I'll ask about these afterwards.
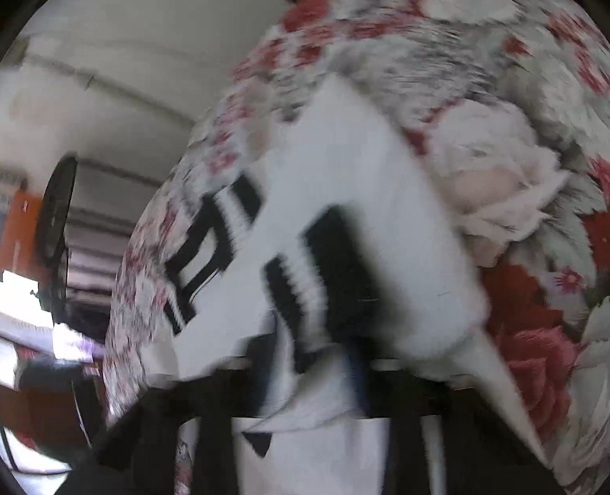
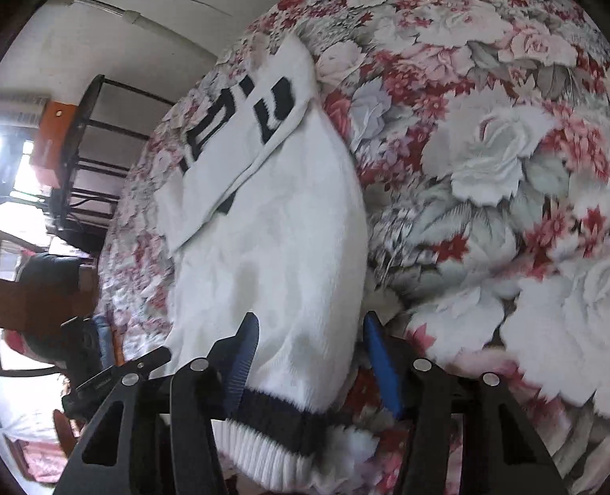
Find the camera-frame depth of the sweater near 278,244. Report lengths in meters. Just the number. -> 0.213
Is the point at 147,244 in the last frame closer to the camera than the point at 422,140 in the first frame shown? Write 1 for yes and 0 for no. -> 0
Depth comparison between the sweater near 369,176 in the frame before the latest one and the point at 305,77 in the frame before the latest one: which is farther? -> point at 305,77 in the frame before the latest one
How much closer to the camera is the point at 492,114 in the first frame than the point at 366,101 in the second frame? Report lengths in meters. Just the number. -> 0.108
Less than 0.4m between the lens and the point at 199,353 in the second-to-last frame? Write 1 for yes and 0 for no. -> 1
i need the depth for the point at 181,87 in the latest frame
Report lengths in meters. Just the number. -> 0.756
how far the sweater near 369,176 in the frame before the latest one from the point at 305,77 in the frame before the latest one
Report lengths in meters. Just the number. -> 0.113
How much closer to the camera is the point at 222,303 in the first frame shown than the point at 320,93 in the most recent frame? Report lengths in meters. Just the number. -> 0.034
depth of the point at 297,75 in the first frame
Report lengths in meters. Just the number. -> 0.162
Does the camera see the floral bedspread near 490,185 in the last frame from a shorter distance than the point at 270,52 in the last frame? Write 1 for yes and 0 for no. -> 1
